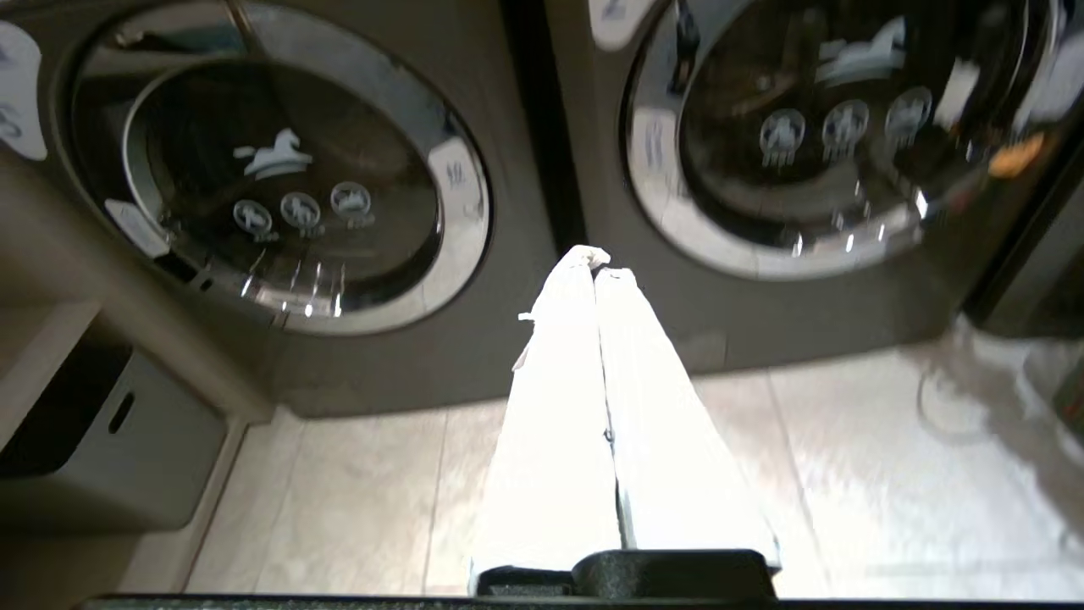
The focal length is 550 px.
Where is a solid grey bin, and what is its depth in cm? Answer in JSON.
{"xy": [101, 448], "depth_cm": 92.5}
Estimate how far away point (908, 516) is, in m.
0.904
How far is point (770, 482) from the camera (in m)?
0.980
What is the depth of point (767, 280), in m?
0.918
